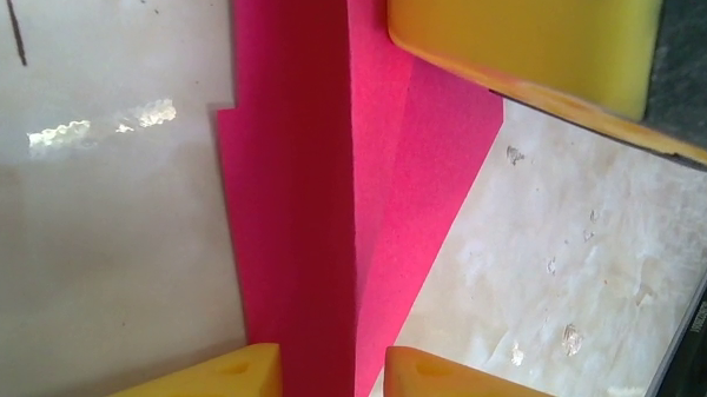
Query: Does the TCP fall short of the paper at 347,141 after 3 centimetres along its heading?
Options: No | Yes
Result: No
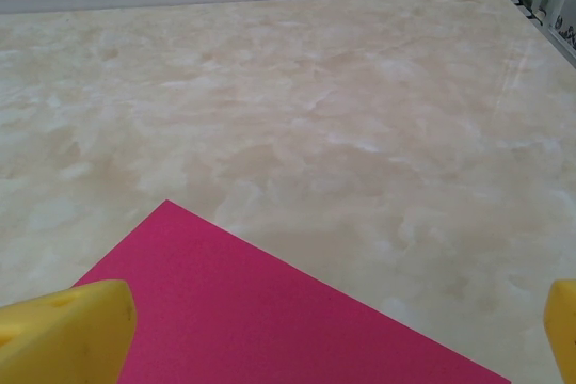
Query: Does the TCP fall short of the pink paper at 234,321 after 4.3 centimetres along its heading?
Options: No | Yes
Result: Yes
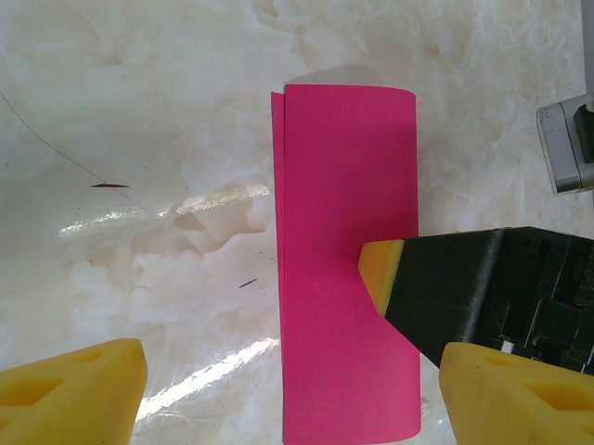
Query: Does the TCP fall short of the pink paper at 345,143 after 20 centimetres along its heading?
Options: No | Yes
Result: No
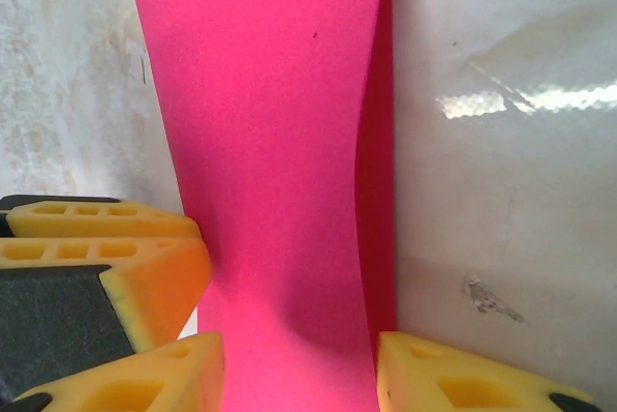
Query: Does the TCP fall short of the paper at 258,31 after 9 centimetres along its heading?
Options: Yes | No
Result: No
